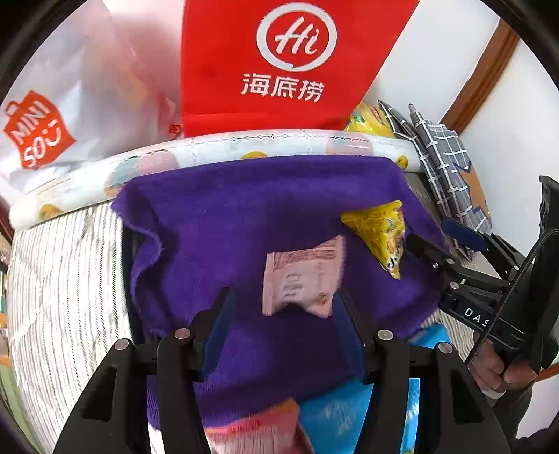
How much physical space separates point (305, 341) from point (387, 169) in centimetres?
25.0

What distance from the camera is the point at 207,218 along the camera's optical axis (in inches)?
7.66

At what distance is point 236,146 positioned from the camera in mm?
195

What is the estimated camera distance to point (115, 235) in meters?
0.166

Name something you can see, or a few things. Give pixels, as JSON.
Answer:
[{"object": "pink sachet", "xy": [300, 275]}]

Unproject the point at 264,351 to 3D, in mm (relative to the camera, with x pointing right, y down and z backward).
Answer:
(-16, 90, -153)

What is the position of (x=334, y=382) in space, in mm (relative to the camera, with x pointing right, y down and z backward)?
(35, 98, -119)

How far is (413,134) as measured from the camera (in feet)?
1.035

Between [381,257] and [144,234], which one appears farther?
[381,257]

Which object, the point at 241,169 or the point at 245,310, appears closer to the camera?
the point at 245,310

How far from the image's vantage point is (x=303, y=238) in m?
0.211

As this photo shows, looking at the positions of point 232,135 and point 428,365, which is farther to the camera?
point 232,135

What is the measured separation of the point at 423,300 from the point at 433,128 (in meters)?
0.413

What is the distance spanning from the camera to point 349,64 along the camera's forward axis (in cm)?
18.0

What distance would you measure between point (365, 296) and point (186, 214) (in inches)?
7.51

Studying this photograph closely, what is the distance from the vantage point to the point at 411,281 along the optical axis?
0.216 metres

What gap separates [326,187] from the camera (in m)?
0.249

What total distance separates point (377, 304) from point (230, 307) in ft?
0.514
